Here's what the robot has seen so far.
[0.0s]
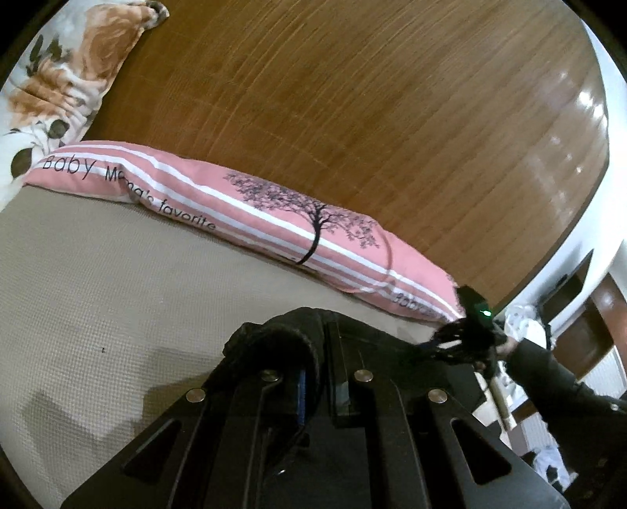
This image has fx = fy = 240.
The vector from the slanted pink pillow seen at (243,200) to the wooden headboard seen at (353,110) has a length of 0.27 m.
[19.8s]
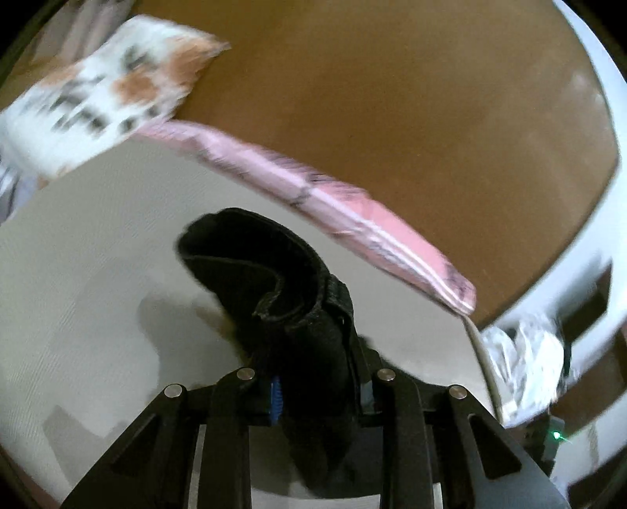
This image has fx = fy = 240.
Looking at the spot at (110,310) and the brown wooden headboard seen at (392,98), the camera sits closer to the spot at (110,310).
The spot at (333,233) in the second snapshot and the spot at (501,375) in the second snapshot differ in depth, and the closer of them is the spot at (333,233) in the second snapshot.
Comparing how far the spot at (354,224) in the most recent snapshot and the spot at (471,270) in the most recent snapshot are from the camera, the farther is the spot at (471,270) in the most recent snapshot.
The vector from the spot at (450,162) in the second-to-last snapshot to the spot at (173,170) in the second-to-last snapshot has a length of 0.53 m.
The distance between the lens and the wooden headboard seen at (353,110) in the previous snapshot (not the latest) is 0.36 m.
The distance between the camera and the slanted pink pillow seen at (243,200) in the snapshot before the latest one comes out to 0.27 m.
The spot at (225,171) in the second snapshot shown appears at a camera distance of 0.45 m.
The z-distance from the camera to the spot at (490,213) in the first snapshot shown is 0.55 m.
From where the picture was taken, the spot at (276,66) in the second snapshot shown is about 0.45 m away.
